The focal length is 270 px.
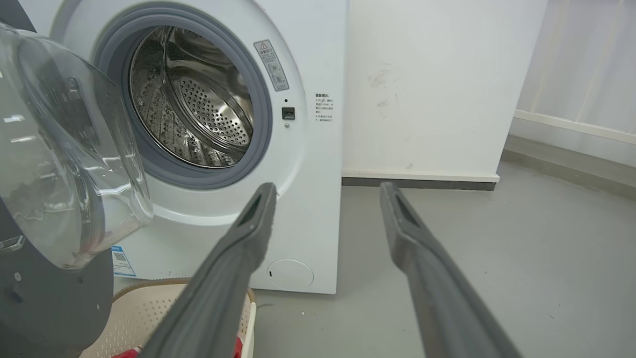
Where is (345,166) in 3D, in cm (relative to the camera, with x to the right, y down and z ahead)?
(11.5, -5.4, 113.0)

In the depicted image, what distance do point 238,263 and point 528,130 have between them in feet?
6.338

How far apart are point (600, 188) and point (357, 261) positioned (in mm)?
1231

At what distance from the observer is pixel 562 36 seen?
4.127ft

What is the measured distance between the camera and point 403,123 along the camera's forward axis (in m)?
1.027

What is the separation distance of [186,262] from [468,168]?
107.4 centimetres

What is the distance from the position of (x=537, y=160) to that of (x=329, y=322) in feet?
4.490

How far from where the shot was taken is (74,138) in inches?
11.31

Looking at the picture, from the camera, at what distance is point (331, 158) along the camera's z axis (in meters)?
0.484

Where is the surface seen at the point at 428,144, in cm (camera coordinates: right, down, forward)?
(44.1, -13.9, 105.8)

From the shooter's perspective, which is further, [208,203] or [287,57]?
[208,203]

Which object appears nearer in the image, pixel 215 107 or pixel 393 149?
pixel 215 107

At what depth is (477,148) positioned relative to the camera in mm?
1052

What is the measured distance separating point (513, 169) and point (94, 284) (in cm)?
161.9

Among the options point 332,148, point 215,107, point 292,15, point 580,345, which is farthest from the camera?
point 215,107

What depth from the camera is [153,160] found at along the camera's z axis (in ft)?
1.850

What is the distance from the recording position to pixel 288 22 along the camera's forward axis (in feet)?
1.267

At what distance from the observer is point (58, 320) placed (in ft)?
0.897

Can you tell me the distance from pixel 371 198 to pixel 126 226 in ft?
2.954

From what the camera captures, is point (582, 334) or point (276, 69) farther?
point (582, 334)

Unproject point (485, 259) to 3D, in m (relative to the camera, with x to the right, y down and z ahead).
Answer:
(0.512, 0.248, 0.797)

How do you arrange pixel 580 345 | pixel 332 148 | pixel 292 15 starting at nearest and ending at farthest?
1. pixel 292 15
2. pixel 332 148
3. pixel 580 345

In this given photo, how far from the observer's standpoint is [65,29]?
1.442 feet
